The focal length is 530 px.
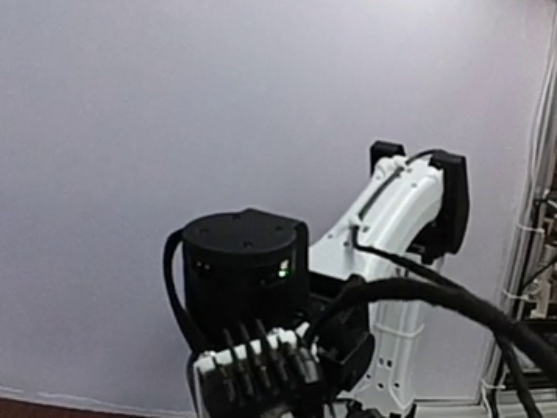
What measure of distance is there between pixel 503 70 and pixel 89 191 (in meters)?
0.63

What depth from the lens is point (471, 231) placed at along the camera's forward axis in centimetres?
76.0

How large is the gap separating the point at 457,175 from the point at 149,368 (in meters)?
0.57

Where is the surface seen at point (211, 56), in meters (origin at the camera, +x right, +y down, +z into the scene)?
(-0.096, -0.207, 0.702)

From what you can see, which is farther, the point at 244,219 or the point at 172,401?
the point at 172,401

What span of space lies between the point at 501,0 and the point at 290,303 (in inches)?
25.20

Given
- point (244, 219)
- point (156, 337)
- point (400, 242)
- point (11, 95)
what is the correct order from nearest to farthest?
point (244, 219) < point (400, 242) < point (11, 95) < point (156, 337)

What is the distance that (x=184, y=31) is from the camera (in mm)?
694

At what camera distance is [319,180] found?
740mm

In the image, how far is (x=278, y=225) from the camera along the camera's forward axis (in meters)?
0.27

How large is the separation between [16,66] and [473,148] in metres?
0.69

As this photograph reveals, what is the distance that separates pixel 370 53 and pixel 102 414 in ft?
2.18

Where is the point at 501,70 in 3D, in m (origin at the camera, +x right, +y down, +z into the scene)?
(0.322, -0.208, 0.706)

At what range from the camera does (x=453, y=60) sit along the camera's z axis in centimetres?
70.4

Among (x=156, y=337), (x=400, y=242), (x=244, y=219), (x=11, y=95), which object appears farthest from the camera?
(x=156, y=337)

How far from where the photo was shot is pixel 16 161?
28.60 inches

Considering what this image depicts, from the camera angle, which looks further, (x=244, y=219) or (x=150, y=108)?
(x=150, y=108)

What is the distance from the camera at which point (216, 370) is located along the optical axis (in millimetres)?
153

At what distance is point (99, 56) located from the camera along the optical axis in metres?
0.70

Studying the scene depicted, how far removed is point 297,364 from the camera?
15.0 centimetres

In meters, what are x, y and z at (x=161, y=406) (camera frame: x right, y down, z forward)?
(-0.200, 0.317, 0.811)

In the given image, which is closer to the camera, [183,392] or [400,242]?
[400,242]

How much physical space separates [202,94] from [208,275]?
0.52 metres
